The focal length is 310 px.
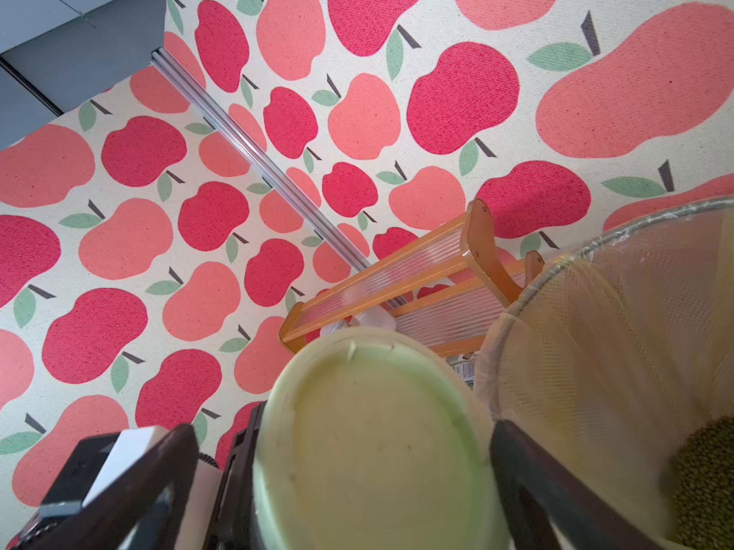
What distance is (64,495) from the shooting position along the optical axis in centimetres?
10.5

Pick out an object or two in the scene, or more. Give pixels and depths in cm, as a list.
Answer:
- bin liner (636, 333): 31.4 cm

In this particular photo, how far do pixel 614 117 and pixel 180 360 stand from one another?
0.872m

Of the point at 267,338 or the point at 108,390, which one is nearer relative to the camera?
the point at 108,390

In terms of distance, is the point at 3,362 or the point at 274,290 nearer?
the point at 3,362

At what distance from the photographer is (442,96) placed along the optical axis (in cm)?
51.0

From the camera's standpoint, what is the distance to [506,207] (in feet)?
1.944

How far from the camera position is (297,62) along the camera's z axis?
592 mm

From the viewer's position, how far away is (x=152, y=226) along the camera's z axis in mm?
673

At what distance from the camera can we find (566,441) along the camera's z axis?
289 mm

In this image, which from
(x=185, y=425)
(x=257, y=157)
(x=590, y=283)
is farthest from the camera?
(x=257, y=157)

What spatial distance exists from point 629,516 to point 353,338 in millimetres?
356

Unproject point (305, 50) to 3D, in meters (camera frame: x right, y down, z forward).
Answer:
(-0.120, -0.401, 0.568)

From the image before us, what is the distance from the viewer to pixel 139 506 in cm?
6.7

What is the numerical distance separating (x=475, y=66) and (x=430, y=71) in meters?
0.068

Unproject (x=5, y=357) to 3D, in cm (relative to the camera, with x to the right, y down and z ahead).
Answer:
(-66.6, 14.2, 51.0)

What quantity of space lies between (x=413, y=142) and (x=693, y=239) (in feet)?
1.410

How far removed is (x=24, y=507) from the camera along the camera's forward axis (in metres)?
0.501
